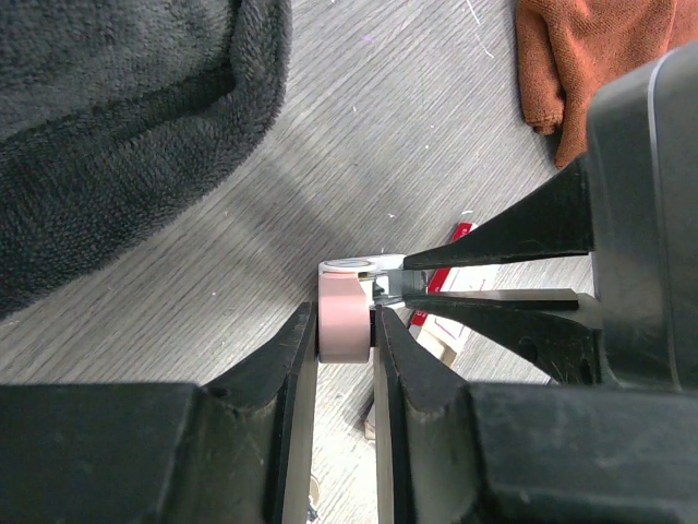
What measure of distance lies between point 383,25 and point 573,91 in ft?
0.446

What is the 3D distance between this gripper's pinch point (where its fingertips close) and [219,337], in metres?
0.059

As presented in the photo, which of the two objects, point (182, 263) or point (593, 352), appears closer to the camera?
point (593, 352)

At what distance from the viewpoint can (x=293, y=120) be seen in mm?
184

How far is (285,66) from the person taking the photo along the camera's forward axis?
4.14 inches

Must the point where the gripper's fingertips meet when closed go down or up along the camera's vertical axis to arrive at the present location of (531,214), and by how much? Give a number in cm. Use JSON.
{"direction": "up", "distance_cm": 3.1}

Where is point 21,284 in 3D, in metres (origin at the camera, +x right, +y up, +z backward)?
(-0.074, -0.005, -0.095)

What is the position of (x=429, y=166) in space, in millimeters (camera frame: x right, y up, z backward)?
(44, 53, -236)

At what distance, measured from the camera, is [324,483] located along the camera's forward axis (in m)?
0.218

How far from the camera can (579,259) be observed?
0.350m

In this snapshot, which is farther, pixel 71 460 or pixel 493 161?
pixel 493 161

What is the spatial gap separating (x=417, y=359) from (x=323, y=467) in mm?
149

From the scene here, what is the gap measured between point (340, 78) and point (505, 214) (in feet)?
0.343

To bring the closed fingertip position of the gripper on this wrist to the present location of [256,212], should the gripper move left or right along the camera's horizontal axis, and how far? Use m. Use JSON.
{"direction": "left", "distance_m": 0.036}

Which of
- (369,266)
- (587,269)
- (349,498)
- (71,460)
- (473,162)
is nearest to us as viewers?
(71,460)

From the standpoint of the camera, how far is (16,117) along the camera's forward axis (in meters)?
0.079

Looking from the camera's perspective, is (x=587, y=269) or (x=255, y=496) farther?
(x=587, y=269)

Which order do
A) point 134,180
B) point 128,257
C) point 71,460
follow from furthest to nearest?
point 128,257
point 134,180
point 71,460

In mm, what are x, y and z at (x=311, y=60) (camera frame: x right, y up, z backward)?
(-17, 88, -186)

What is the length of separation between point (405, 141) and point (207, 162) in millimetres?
140

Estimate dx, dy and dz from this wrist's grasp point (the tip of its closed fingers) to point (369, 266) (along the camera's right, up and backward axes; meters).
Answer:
(0.011, 0.015, -0.042)

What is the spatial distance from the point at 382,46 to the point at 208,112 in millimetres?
130

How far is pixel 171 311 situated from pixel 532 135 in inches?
9.98

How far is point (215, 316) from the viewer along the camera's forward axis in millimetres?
174

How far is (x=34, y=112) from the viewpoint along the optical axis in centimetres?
8.2

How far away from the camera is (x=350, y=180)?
0.675ft

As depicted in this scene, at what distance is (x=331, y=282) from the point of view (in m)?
0.155
